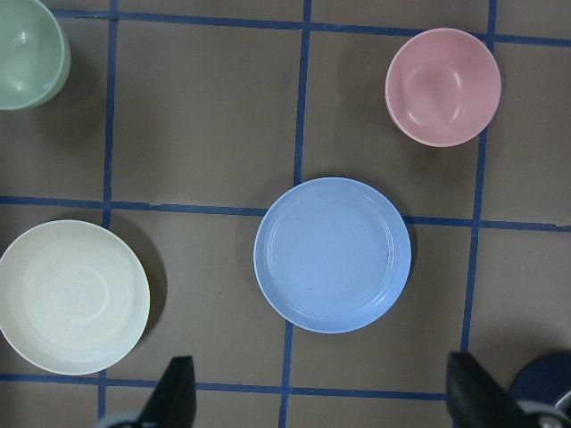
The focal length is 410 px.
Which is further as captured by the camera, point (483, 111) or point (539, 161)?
point (539, 161)

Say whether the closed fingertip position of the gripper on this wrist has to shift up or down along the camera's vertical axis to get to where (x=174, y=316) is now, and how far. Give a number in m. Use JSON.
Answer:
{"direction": "down", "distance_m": 0.080}

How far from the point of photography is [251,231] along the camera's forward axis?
1.798ft

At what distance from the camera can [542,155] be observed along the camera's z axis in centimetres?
54.7

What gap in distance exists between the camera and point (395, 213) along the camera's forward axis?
52.6 centimetres

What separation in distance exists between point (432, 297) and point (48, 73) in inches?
22.64

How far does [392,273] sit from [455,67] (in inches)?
10.74

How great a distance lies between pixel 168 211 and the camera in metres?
0.54

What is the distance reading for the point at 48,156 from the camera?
1.760ft

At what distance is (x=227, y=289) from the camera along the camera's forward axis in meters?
0.55

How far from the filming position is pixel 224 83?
1.752 ft

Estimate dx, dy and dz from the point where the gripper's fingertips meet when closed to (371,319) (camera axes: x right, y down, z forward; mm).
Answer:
(98, 80, 380)

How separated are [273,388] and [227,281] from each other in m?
0.16

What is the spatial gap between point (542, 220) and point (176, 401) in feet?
1.88

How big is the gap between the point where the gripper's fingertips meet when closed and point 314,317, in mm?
397

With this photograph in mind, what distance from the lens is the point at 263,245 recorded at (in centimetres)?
53.8

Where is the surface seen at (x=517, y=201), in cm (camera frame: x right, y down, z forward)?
(30.5, -1.6, 55.1)

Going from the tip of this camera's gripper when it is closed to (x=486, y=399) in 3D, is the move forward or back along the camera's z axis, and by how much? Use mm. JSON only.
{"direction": "back", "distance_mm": 42}

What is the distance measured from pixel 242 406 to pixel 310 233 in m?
0.25

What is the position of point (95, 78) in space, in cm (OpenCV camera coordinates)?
(-24.5, -17.4, 53.0)

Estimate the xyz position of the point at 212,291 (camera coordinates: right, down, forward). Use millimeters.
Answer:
(-99, 103, 552)

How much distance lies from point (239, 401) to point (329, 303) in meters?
0.18

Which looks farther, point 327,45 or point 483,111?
point 327,45

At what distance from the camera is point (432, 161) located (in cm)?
54.6
